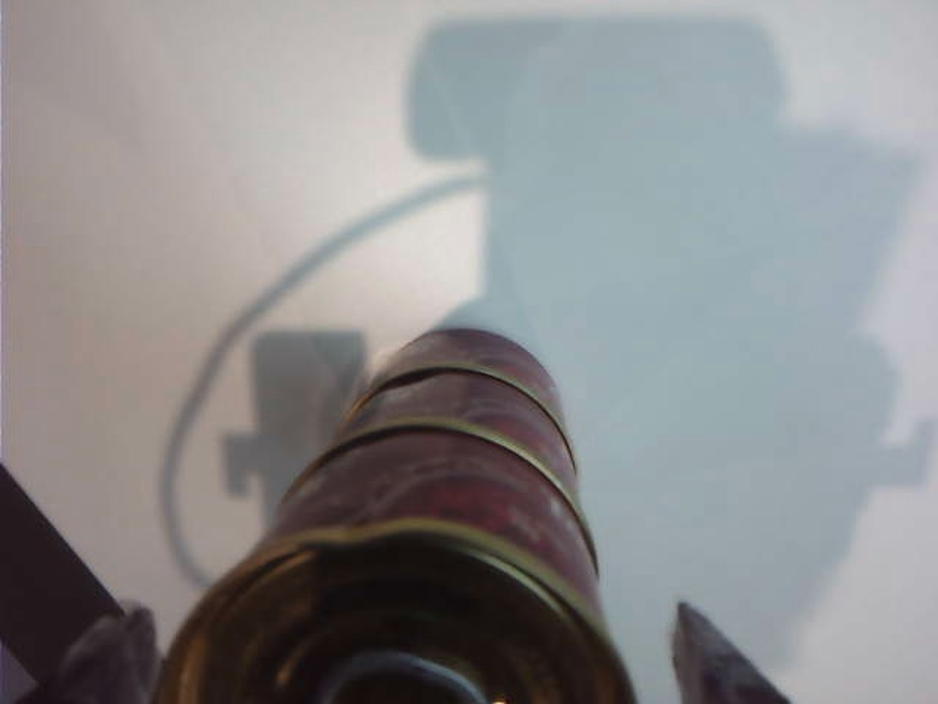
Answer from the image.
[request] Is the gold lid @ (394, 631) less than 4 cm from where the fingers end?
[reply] Yes.
